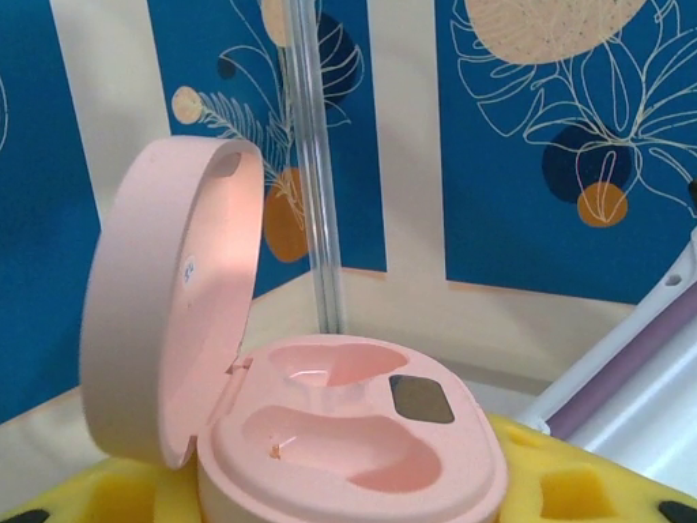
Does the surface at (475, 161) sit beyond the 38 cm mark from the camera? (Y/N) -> Y.
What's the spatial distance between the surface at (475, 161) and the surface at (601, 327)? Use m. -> Roughly 0.292 m in a straight line.
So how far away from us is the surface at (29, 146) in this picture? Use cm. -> Maybe 56.4 cm.
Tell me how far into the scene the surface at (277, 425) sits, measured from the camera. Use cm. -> 7.0 cm from the camera.
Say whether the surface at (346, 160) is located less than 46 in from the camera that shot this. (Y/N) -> Y.
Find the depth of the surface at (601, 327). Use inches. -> I'd estimate 29.3 in.
